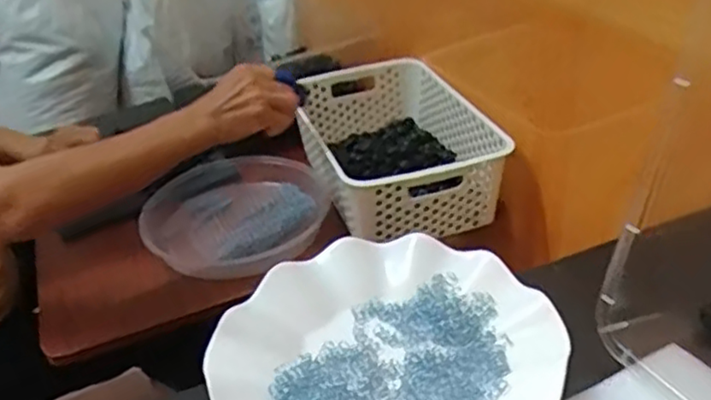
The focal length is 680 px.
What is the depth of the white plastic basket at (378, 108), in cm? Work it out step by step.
Edges: (304, 149), (515, 149)
Actual size ≈ 27.7 cm
Apparent size = 515 - 304 = 211 px
Depth = focal length · actual size / apparent size = 680 · 27.7 / 211 = 89.3 cm
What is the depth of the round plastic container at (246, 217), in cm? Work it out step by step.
Edges: (139, 234), (330, 201)
Actual size ≈ 24.9 cm
Apparent size = √((330 - 139)² + (234 - 201)²) = 194 px
Depth = focal length · actual size / apparent size = 680 · 24.9 / 194 = 87.3 cm
